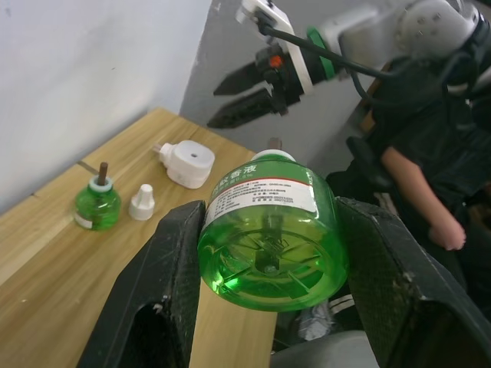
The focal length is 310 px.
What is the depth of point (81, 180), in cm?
37.0
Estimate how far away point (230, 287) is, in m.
0.094
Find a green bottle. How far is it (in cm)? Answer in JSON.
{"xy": [270, 231], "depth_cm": 7.9}
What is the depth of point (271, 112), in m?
0.314
